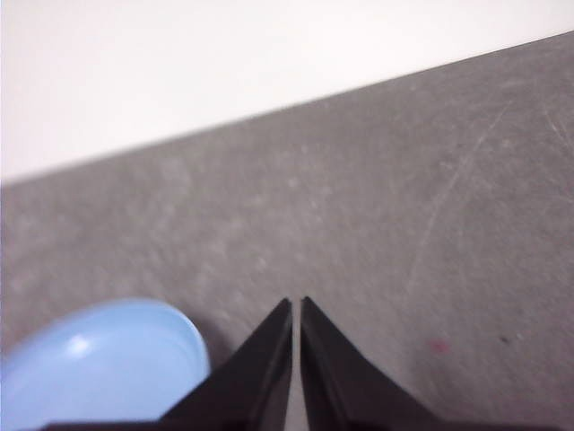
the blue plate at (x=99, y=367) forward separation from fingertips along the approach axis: 5.4 inches.
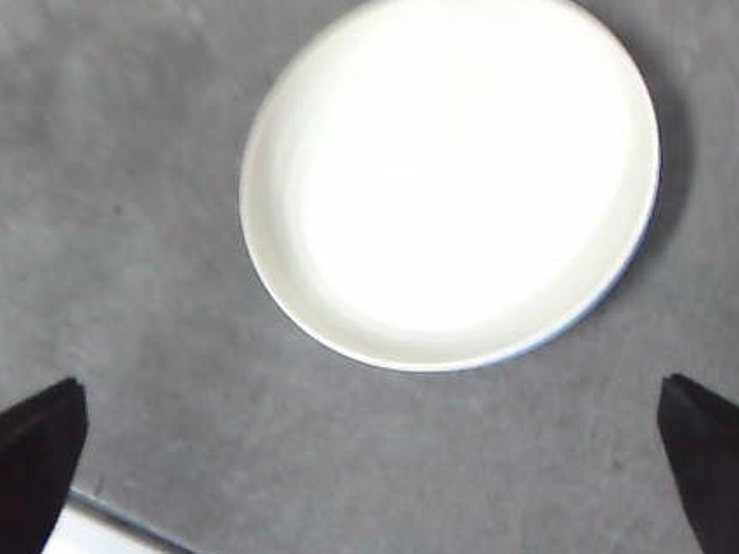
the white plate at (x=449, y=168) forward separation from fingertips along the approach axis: 10.9 inches.
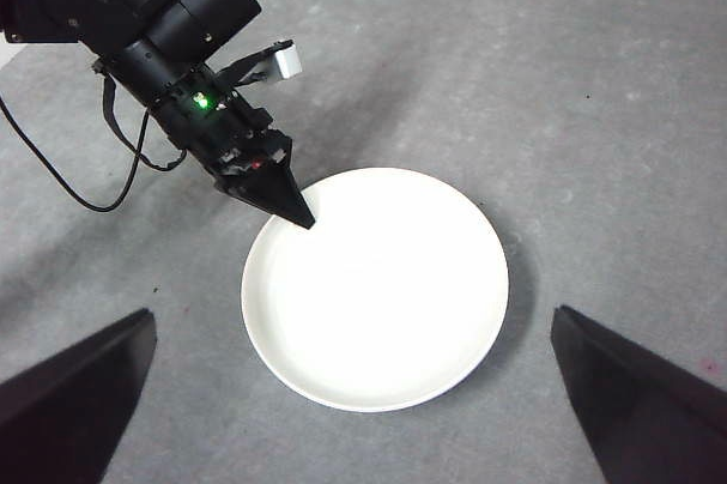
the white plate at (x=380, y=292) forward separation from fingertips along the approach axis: 10.9 inches.
